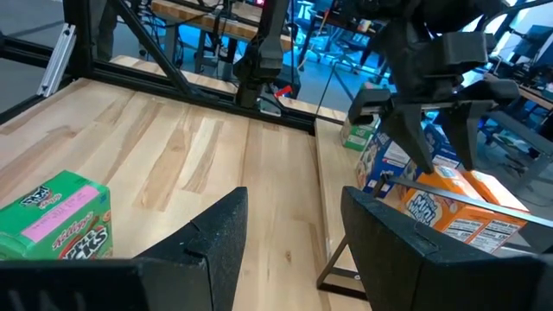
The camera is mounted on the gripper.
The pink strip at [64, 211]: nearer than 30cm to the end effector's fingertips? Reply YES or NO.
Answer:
YES
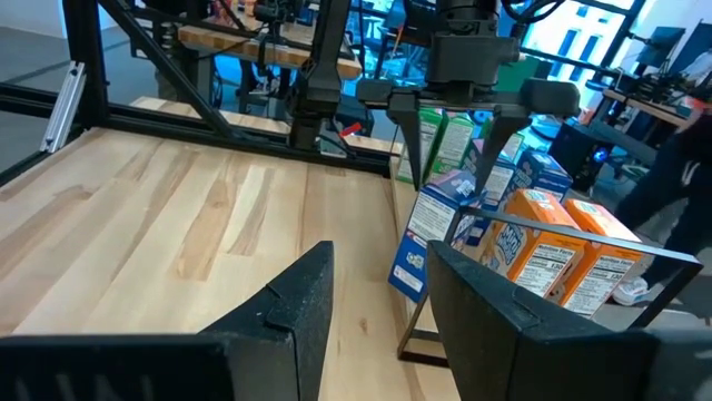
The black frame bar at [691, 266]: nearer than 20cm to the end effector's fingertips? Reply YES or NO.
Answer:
NO
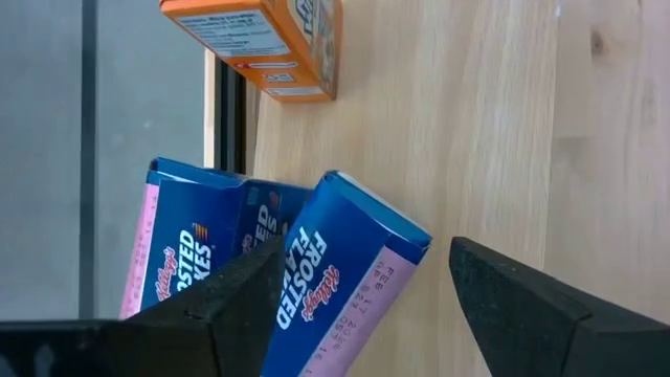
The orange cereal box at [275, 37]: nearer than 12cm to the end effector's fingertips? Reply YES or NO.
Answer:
YES
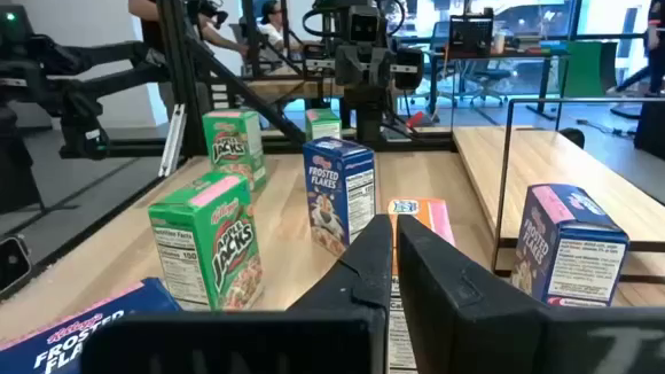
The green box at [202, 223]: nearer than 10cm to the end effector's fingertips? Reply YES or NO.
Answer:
NO
